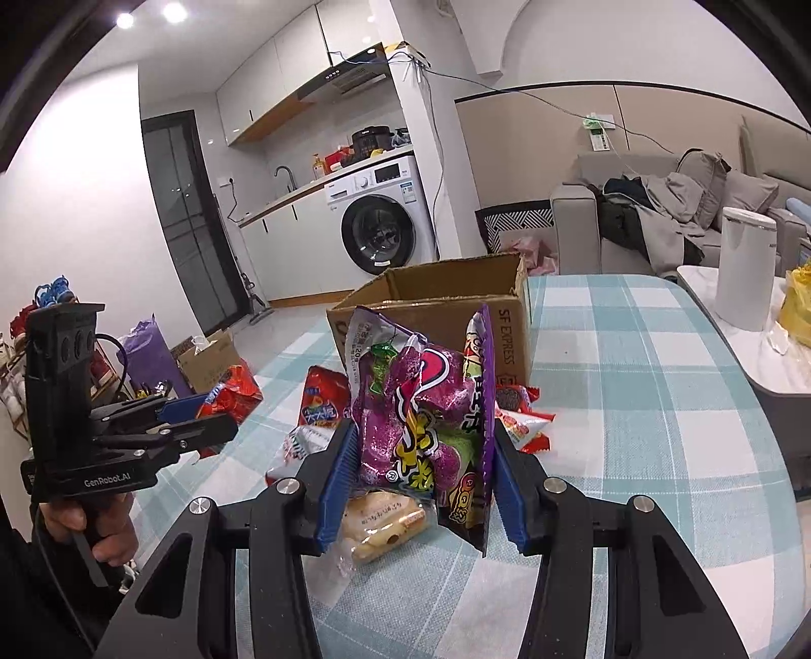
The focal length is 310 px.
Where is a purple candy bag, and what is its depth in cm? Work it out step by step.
Position in the image: (424, 401)
Endpoints: (359, 431), (493, 428)
Apparent size = √((493 − 359)² + (431 − 428)²) = 134 px
True size ≈ 4.6 cm
Distance from the camera = focal length × true size ÷ apparent size = 310 × 4.6 ÷ 134 = 10.6 cm
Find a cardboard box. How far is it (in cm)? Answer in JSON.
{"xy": [204, 369], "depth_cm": 131.4}
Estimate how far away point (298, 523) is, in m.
0.065
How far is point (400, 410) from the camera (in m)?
0.106
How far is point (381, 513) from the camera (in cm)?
19.2
